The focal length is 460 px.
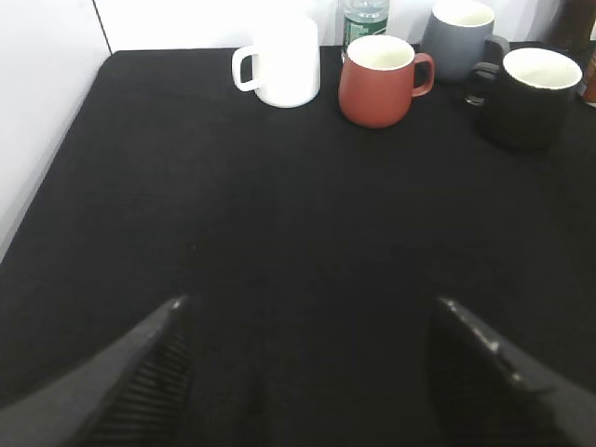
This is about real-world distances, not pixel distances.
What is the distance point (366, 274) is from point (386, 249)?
1.38 inches

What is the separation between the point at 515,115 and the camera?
494mm

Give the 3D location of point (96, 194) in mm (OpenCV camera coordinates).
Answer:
(-205, -14, 468)

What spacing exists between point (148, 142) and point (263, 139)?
0.425ft

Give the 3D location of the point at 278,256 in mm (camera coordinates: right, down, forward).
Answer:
(-17, 44, 414)

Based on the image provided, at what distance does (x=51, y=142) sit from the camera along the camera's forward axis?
1.796 ft

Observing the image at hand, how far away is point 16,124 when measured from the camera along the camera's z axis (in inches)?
19.25

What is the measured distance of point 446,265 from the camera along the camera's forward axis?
1.337 ft

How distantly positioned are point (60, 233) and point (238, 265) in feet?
0.57

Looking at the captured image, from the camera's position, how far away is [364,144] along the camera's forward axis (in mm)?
520

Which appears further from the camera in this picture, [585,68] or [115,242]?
[585,68]

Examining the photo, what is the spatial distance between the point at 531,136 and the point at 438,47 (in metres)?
0.17

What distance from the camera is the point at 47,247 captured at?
1.386 ft

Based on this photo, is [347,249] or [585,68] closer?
[347,249]

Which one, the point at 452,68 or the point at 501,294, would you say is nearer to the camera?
the point at 501,294

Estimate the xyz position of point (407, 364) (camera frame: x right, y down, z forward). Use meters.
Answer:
(0.083, 0.118, 0.348)

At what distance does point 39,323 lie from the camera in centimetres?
37.1

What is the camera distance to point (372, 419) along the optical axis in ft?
1.05

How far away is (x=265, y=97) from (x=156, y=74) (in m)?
0.16

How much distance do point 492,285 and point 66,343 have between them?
0.35 m

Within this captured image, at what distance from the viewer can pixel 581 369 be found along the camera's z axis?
0.34 m
